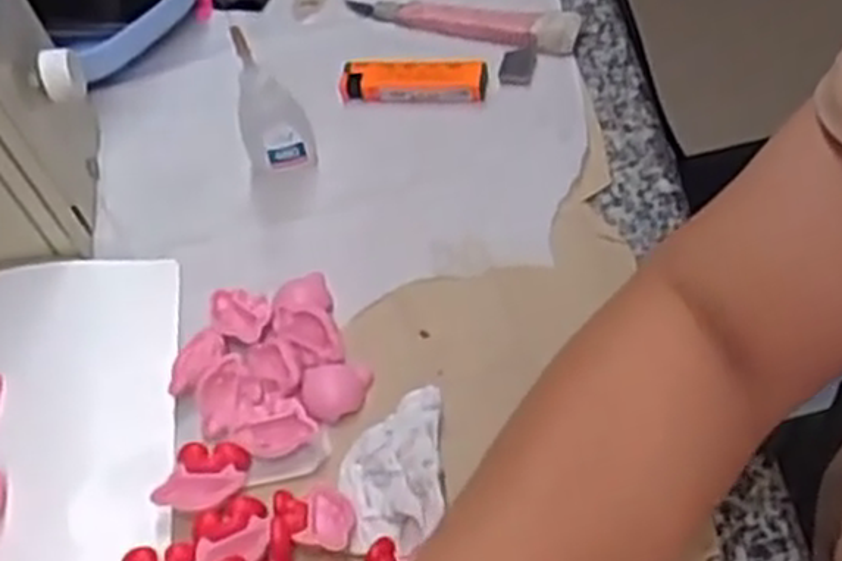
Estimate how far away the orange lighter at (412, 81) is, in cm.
60.2
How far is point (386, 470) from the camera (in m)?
0.45
